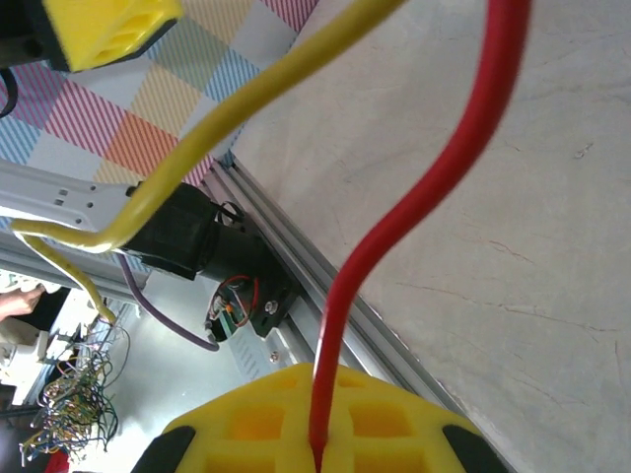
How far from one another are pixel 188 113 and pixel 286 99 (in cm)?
18.9

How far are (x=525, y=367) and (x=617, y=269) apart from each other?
0.068 metres

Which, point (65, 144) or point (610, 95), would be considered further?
point (65, 144)

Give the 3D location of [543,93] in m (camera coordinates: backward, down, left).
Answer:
(-0.261, -0.098, -0.158)

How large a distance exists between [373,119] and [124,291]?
0.575m

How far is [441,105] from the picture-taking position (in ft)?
1.078

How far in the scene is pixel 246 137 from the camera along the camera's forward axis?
629 millimetres

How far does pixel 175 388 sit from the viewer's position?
50.1 cm

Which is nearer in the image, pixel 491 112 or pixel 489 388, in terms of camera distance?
pixel 491 112

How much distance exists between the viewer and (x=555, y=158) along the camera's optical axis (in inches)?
9.38

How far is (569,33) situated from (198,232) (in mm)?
332

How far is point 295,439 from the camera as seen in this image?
0.061 metres

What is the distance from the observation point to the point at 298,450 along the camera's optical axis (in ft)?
0.190

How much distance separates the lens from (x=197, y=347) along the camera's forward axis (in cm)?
49.6

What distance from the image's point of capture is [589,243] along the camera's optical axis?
208 mm

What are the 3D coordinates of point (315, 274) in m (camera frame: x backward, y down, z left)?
(-0.374, 0.035, -0.004)

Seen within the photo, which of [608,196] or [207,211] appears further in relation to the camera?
[207,211]

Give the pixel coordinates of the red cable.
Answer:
(322, 395)
